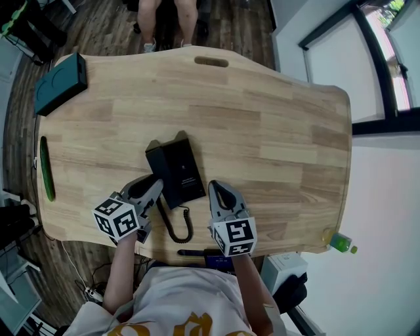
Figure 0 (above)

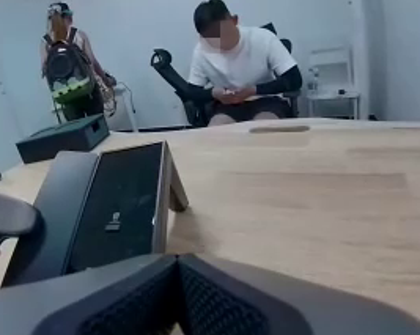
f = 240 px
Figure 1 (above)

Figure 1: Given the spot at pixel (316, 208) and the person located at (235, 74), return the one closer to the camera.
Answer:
The spot at pixel (316, 208)
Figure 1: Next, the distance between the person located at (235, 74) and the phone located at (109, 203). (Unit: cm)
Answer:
116.7 cm
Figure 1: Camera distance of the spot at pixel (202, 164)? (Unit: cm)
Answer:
37.8 cm
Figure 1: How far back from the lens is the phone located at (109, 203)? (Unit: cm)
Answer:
17.5 cm
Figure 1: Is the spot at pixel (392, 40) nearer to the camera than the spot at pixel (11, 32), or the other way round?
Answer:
The spot at pixel (392, 40)
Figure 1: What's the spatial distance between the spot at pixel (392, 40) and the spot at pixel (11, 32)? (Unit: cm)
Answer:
345.7 cm
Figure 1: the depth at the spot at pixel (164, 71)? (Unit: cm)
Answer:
185.7 cm
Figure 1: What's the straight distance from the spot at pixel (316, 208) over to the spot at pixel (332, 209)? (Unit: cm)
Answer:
1.6 cm
